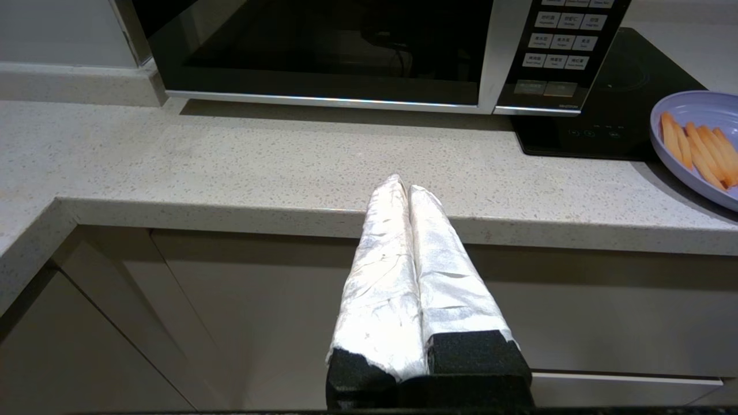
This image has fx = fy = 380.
Query: point column 26, row 75 vs point column 180, row 35, which is further away
Result: Point column 26, row 75
Query: I'm trying to figure out if point column 308, row 49 or point column 41, row 85 is closer to the camera. Which?
Result: Point column 308, row 49
Query: Determine the additional camera distance of point column 134, row 396 over point column 424, row 95. Use meters.
Result: About 0.107 meters
